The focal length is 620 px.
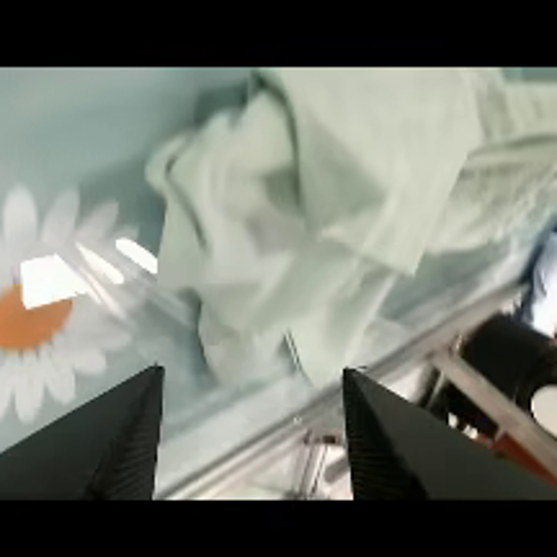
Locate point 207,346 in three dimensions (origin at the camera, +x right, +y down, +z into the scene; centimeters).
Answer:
(-4.2, 4.0, 36.3)

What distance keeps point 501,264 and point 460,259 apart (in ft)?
0.426

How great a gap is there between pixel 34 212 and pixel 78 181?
0.071ft

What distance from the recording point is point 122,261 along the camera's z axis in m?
0.286

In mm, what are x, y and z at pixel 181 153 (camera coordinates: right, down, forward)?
(-44, -57, 283)

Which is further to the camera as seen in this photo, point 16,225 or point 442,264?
point 442,264

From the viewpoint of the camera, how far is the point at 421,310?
0.591 metres

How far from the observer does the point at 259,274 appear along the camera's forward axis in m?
0.361

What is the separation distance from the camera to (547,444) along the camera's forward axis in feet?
1.840

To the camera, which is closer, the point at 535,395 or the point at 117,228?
the point at 117,228

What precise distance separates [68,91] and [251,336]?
199 mm

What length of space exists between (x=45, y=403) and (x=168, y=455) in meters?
0.119

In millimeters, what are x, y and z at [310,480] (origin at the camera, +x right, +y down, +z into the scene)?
(28, 178, 542)

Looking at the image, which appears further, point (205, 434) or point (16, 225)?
point (205, 434)

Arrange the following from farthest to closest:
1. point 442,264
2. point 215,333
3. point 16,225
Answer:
point 442,264
point 215,333
point 16,225

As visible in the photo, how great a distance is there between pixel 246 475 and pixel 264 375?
87 mm

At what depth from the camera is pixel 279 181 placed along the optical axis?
33.6 cm

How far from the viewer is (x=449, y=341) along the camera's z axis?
25.61 inches

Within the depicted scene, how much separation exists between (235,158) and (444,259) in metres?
0.328

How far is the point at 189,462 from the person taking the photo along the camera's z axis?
409 millimetres

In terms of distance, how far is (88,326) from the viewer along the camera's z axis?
0.945ft

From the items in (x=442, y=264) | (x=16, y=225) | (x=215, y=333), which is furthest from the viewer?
(x=442, y=264)

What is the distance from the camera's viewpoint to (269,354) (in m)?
0.420
